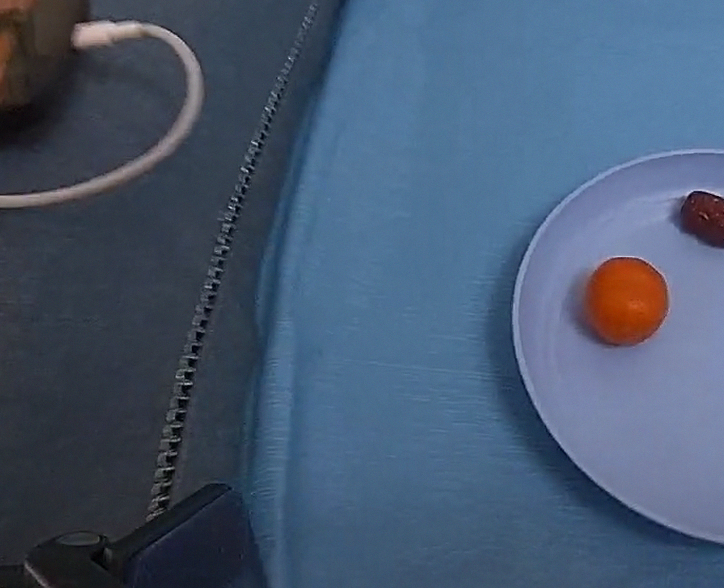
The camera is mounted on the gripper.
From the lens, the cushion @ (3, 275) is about 22.5 cm away.
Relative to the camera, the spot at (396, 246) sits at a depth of 36.8 cm.
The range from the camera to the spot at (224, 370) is 31.2 cm.
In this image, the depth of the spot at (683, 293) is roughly 32.7 cm.
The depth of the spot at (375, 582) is 28.1 cm.
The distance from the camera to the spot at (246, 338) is 32.8 cm.
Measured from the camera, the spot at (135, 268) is 27.2 cm away.
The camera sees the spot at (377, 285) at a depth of 35.7 cm.
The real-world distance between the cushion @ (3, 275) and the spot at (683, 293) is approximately 27.4 cm.
